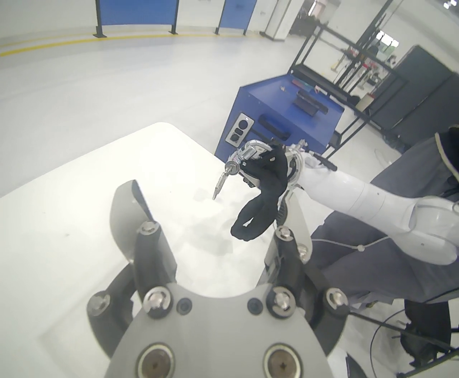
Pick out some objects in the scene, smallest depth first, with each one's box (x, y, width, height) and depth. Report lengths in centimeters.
1. black metal part: [87, 265, 49, 93], 6.0 cm
2. black metal part: [176, 298, 16, 17], 6.2 cm
3. black metal part: [247, 298, 16, 17], 6.3 cm
4. black metal part: [133, 222, 44, 79], 7.2 cm
5. black metal part: [258, 115, 33, 26], 64.2 cm
6. blue metal cabinet: [215, 74, 129, 87], 69.0 cm
7. black metal part: [297, 89, 31, 26], 78.0 cm
8. blue partition panel: [100, 0, 78, 25], 218.5 cm
9. blue partition panel: [219, 0, 37, 30], 395.7 cm

